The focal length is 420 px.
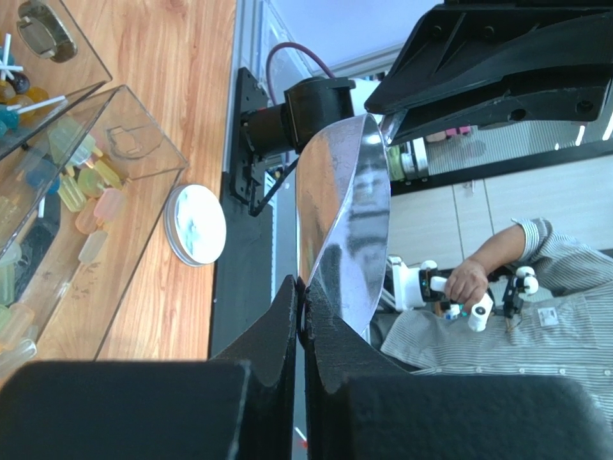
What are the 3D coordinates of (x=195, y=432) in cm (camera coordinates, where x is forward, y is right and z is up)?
(3.0, -0.8, -1.5)

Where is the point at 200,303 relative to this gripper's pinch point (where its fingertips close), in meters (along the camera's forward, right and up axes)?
(0.281, -0.109, -0.056)

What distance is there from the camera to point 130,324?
0.34 metres

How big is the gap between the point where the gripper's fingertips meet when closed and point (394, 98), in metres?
0.12

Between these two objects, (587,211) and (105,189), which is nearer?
(105,189)

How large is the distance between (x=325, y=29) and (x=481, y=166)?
3.81 m

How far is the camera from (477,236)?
4.00 m

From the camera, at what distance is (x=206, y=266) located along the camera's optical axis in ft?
1.48

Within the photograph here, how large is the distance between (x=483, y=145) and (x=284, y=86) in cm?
405.5

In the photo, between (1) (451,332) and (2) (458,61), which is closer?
(2) (458,61)

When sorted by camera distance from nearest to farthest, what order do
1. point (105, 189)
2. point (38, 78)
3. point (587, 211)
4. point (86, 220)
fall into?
point (38, 78) < point (86, 220) < point (105, 189) < point (587, 211)

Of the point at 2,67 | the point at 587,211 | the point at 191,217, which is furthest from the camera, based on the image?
the point at 587,211

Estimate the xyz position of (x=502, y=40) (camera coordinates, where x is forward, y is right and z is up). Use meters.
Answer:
(0.222, 0.105, 0.102)

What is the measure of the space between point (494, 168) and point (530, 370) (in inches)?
140.06

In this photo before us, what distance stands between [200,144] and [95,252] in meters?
0.20

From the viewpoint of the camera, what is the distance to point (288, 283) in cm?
13.5

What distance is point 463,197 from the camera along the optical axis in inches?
165.02

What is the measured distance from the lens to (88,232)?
31.9 centimetres

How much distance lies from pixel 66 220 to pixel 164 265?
10.6 cm

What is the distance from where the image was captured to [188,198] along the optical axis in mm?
421

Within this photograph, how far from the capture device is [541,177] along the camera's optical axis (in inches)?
154.16

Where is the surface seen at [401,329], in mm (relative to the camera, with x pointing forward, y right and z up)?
(1146, 264, -277)

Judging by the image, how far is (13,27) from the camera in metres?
0.27

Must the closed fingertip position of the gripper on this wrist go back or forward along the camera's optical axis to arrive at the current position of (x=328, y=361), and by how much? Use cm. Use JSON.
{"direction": "back", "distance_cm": 7.3}

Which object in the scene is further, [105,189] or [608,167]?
[608,167]

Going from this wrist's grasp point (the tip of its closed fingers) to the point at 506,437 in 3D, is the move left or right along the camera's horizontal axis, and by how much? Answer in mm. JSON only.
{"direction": "right", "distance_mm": 16}

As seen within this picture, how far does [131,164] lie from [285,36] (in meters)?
0.52
